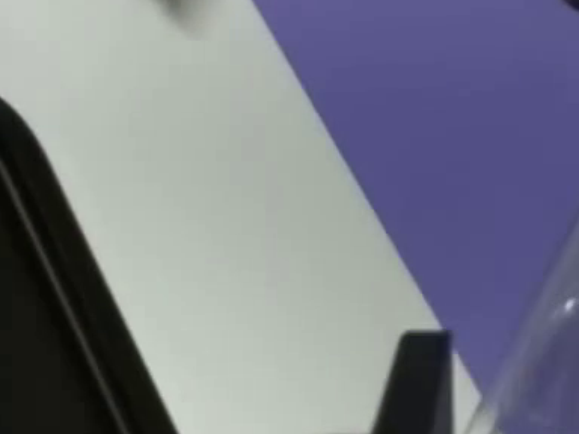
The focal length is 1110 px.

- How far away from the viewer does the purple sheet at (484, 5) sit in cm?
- 34cm
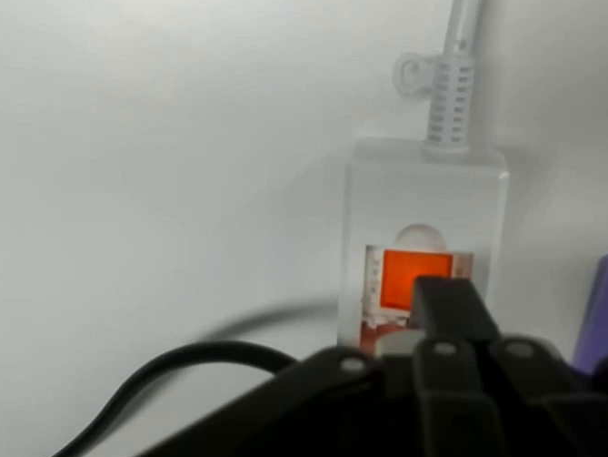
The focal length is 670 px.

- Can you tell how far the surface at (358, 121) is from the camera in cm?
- 24cm
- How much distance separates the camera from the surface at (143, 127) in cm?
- 25cm
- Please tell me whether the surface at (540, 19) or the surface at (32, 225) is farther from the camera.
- the surface at (32, 225)
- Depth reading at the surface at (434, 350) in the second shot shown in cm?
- 13cm
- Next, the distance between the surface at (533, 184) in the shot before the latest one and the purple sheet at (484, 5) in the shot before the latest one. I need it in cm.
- 6cm
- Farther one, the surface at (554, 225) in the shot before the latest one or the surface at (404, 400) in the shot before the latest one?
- the surface at (554, 225) in the shot before the latest one
